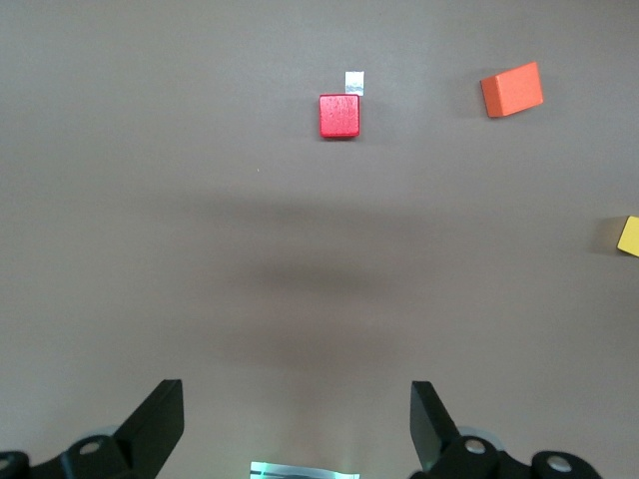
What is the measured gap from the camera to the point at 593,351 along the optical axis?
0.608m

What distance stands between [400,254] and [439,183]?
11.7 centimetres

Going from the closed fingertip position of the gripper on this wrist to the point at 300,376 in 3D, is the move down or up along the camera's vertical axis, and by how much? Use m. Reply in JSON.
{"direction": "down", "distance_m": 0.155}

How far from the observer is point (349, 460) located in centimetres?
67.3

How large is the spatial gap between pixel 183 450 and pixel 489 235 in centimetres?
63.2

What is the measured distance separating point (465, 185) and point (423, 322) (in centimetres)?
21.8

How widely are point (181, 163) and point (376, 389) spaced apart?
466 millimetres

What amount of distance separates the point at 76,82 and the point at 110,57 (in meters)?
0.059

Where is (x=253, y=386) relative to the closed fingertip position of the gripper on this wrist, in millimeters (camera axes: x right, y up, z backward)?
(-105, -175, -476)

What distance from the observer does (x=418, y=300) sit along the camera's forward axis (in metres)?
0.592

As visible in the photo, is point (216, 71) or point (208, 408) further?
point (208, 408)

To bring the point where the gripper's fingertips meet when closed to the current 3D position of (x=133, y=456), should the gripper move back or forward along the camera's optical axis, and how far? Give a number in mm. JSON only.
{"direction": "back", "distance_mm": 53}

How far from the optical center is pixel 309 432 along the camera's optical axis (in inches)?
26.07

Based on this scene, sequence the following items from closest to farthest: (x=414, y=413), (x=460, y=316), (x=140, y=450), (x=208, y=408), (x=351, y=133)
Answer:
(x=140, y=450) → (x=414, y=413) → (x=351, y=133) → (x=460, y=316) → (x=208, y=408)

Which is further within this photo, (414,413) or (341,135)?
(341,135)

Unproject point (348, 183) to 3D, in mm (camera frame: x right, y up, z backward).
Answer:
(37, 85, -546)

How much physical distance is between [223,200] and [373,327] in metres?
0.300

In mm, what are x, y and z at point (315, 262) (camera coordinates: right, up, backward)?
(-11, -29, -579)

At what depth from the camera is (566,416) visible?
2.094ft

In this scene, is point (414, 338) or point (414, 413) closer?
point (414, 413)

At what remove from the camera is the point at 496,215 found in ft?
1.816

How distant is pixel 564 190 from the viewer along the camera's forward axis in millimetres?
541

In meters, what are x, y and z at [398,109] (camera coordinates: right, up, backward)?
(0.102, 0.180, -0.517)

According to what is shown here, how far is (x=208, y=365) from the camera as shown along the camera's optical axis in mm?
631

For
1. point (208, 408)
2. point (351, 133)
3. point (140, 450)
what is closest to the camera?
point (140, 450)

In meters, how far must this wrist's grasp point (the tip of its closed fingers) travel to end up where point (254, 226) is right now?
0.420

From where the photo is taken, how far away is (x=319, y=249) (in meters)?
0.574
